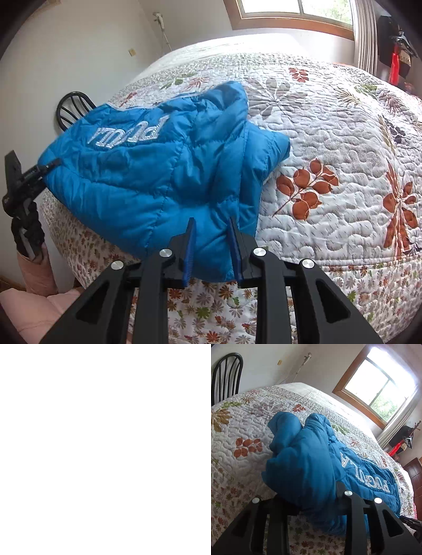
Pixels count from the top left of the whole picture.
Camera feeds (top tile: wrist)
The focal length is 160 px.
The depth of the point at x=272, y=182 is 7 inches.
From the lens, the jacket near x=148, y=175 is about 6 inches away.
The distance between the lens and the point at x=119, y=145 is 8 inches.
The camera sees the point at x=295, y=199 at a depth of 6 inches.
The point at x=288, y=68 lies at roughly 13 inches from the camera.
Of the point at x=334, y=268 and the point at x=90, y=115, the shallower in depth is the point at x=334, y=268.
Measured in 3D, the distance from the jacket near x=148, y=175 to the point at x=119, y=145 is 3 inches.
